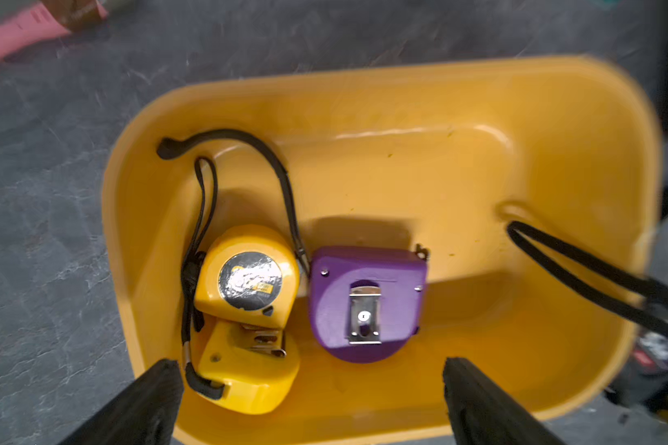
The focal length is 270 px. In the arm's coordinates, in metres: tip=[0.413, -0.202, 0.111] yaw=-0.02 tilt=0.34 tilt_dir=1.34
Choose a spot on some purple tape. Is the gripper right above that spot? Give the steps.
Purple tape: at (365, 302)
Where the gripper would land: (296, 295)
Offset right in the picture ≈ 0.042 m
Offset up in the picture ≈ -0.004 m
Picture right, in the arm's axes = (cos(yaw), sin(yaw)) = (cos(-0.02), sin(-0.02)) = (1.000, -0.020)
Picture up, in the arm's axes = (-sin(yaw), cos(yaw)) = (0.020, 1.000)
Move = offset right × picture right + offset up × picture up = 0.042 × (1.000, -0.020) + (-0.004) × (0.020, 1.000) = (0.042, -0.005) m
Goal = tip + move = (0.413, -0.202) + (0.042, -0.005) = (0.455, -0.207) m
Distance to move = √(0.042² + (-0.005)²) = 0.042 m
Lined up (within 0.02 m)? 0.042 ≥ 0.02, so no
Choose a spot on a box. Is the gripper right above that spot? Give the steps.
Box: at (462, 176)
Where the gripper would land: (296, 295)
Offset right in the picture ≈ 0.116 m
Offset up in the picture ≈ 0.067 m
Picture right, in the arm's axes = (cos(yaw), sin(yaw)) = (cos(-0.02), sin(-0.02)) = (1.000, -0.020)
Picture up, in the arm's axes = (-sin(yaw), cos(yaw)) = (0.020, 1.000)
Move = offset right × picture right + offset up × picture up = 0.116 × (1.000, -0.020) + 0.067 × (0.020, 1.000) = (0.117, 0.065) m
Goal = tip + move = (0.413, -0.202) + (0.117, 0.065) = (0.530, -0.137) m
Distance to move = √(0.117² + 0.065²) = 0.134 m
Lined up (within 0.02 m)? 0.134 ≥ 0.02, so no
